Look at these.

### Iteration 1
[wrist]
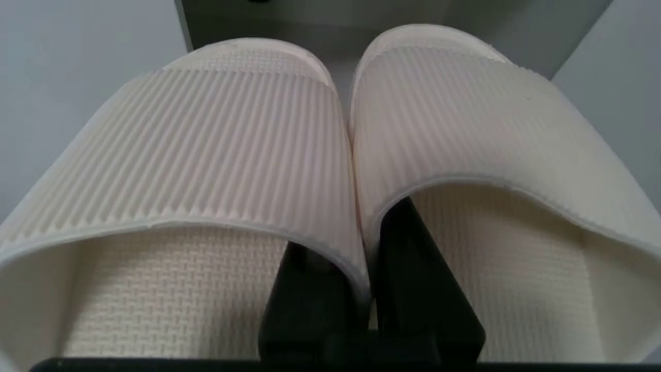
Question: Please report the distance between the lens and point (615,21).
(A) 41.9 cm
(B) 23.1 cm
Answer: (B)


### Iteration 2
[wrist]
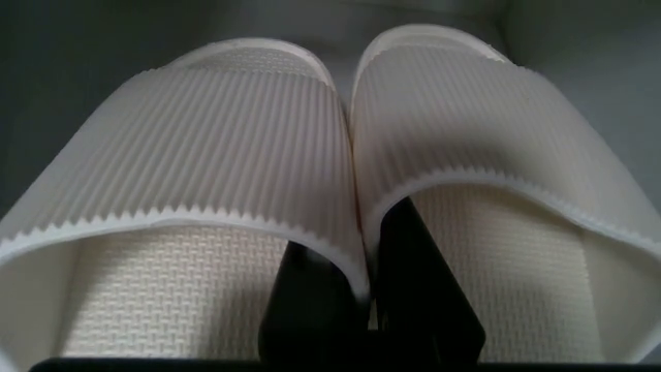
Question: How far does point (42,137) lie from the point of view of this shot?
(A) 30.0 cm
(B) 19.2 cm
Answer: (B)

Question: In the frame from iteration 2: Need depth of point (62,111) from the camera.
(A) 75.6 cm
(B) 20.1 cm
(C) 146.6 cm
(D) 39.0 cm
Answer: (B)

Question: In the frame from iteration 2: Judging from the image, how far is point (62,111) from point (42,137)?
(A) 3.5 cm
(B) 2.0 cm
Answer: (B)

